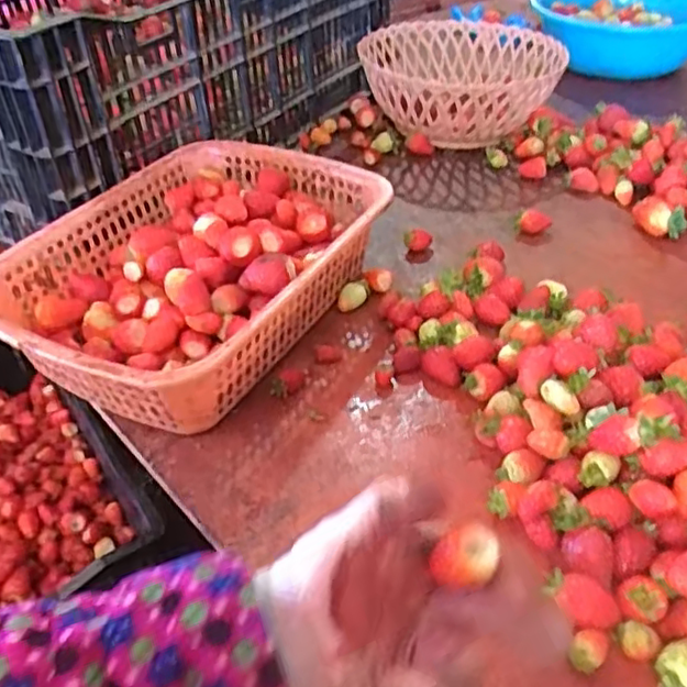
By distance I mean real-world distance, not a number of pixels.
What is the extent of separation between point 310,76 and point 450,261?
35.8 cm

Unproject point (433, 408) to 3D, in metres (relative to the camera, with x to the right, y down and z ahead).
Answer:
(0.070, 0.050, 0.548)

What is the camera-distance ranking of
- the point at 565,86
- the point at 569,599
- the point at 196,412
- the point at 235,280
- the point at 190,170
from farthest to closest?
the point at 565,86
the point at 190,170
the point at 235,280
the point at 196,412
the point at 569,599

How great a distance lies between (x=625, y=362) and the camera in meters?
0.52

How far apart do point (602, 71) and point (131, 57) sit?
0.72 metres

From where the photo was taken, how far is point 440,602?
0.989 feet

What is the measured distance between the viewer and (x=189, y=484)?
1.648 feet

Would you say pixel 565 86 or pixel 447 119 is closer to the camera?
pixel 447 119

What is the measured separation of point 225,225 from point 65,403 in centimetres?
61.6

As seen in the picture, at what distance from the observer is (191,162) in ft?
2.36

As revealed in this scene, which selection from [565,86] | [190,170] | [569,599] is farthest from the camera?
[565,86]

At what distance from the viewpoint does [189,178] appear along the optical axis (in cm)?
72.2

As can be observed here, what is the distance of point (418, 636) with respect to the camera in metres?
0.30

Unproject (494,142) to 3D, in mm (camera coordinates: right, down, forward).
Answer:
(190, -254, 876)

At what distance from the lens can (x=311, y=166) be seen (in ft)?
2.28

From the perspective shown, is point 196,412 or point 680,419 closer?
point 680,419

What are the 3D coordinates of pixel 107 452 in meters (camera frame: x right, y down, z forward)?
(-0.343, 0.158, 1.031)

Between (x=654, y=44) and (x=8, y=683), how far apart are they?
3.658 feet

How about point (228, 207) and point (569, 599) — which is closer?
point (569, 599)

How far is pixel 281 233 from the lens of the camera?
2.120 feet

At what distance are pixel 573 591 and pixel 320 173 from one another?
0.45m

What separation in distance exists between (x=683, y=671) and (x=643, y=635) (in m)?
0.03

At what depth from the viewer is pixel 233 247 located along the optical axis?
1.939ft
